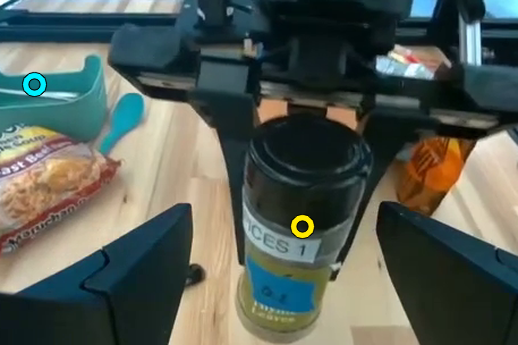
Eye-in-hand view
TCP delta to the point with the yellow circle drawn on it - Right 0.005 metres, down 0.009 metres, forward 0.011 metres.
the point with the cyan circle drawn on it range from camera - 0.432 metres.
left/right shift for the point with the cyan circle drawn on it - Left 0.276 metres.
